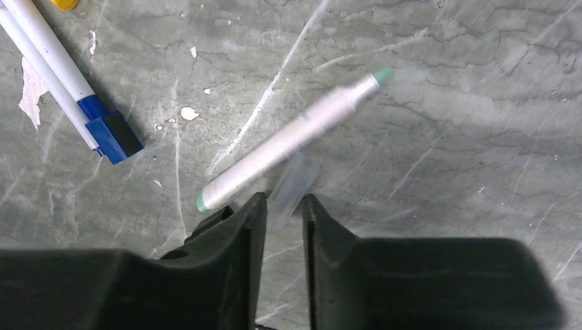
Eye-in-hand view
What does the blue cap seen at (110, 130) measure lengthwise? 3.3 cm
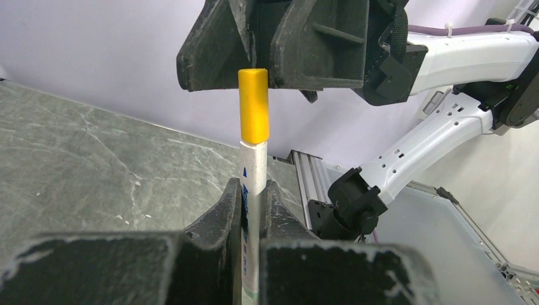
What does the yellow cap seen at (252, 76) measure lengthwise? 3.0 cm
